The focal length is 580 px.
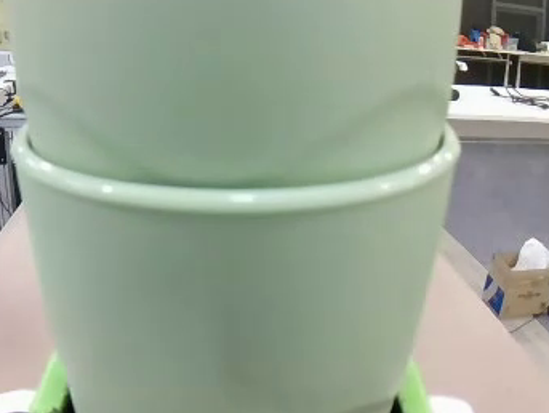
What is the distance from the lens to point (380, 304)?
9.1 centimetres

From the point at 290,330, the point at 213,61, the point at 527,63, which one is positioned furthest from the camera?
the point at 527,63

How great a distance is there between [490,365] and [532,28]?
19.253 ft

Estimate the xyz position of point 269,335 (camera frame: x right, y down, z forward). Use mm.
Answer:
(0, 20, 86)

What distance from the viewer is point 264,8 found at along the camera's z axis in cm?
6.2

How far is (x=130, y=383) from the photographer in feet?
0.279

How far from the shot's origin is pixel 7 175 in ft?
7.481

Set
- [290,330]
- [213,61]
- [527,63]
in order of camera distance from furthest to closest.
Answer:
[527,63] > [290,330] > [213,61]

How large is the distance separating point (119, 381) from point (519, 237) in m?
3.393

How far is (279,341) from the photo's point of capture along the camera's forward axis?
0.087 metres

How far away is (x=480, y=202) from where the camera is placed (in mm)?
3662

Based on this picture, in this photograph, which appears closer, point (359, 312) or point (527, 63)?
point (359, 312)

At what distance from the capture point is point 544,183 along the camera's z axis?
4122 mm

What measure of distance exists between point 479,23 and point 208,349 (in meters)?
6.038

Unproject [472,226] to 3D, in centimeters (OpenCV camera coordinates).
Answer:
(117.9, 12.3, 326.5)

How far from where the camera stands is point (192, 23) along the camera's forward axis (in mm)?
62

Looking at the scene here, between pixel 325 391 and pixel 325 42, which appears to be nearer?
pixel 325 42

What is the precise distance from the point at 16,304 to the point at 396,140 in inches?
23.22

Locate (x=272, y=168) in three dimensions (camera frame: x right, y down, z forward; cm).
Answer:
(0.0, -0.5, 7.6)

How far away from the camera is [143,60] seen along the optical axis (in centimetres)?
6.6

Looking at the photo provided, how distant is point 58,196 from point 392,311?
5.4 centimetres

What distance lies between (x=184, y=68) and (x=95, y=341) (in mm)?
46
